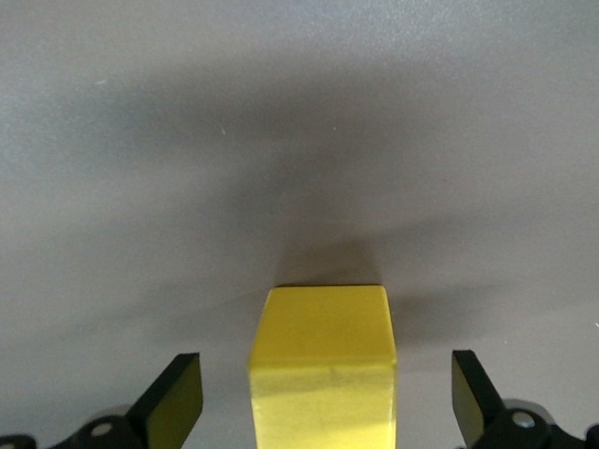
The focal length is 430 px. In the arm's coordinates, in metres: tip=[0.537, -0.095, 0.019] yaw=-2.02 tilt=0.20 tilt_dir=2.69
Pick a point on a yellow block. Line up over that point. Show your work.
Yellow block: at (324, 373)
Going straight down, the gripper lands at: (326, 359)
Error right in the image: about 0.001 m
Error up in the image: about 0.013 m (measured in the arm's xy plane; from this camera angle, the point appears below the landing spot)
Image right, in the arm's axes = (cos(yaw), sin(yaw)) = (cos(-2.02), sin(-2.02)) = (-0.434, -0.901)
Image up, in the arm's axes = (-sin(yaw), cos(yaw)) = (0.901, -0.434)
Move = error right * image right + error up * image up = 0.001 * (-0.434, -0.901) + 0.013 * (0.901, -0.434) = (0.011, -0.007) m
New position = tip + move = (0.537, -0.095) + (0.011, -0.007) = (0.548, -0.102) m
Length of the move = sqrt(0.011^2 + (-0.007)^2) = 0.013 m
Lined up already (within 0.02 m)? 0.013 < 0.02, so yes
